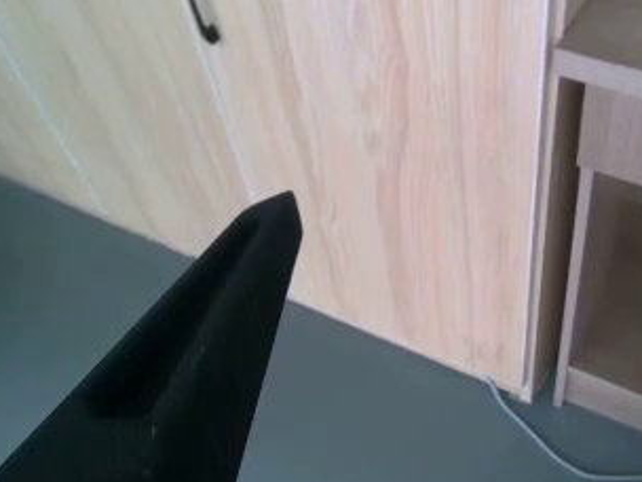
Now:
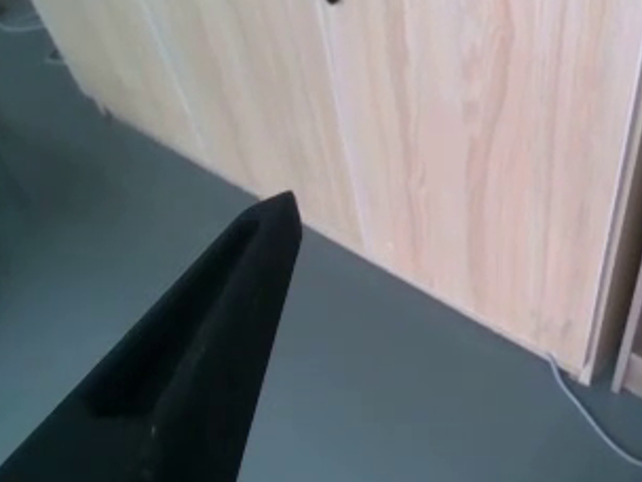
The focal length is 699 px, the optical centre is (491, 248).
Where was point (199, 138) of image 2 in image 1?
[91, 190]
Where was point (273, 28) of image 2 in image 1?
[153, 72]
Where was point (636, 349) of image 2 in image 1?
[574, 363]
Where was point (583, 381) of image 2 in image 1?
[525, 399]
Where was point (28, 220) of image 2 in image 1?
out of view
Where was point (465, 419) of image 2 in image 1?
[408, 455]
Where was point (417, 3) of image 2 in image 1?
[303, 37]
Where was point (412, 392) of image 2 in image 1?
[350, 433]
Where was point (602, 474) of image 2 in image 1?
out of view
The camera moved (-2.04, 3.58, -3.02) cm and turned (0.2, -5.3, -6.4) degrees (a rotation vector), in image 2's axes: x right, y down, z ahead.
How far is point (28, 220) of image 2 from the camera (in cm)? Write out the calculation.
Match in image 1: out of view, so can't triangulate
Estimated depth: about 134.5 cm
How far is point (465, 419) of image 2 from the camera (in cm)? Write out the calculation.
Match in image 1: (408, 455)
Lens distortion: small
With the camera's turn undone = (408, 455) rotated by (-0.2, 5.3, 6.4) degrees = (450, 449)
Shift in y = 449 - 419 = 30 px
Pixels from centre = 449 - 248 = 201 px
Depth = (focal length * move down - pixels from centre * move ahead) / shift = (699 * 3.58 - 201 * (-3.02)) / 30 = (2502.42 - (-607.02)) / 30 = 3109.44 / 30 = 103.6 cm
